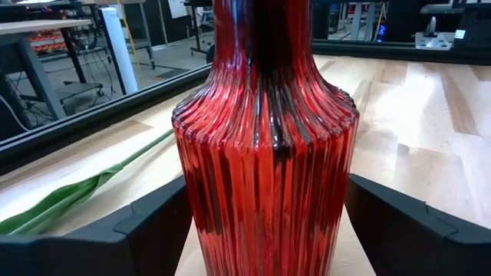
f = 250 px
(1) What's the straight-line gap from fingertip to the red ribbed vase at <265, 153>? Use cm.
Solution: Looks like 5.3 centimetres.
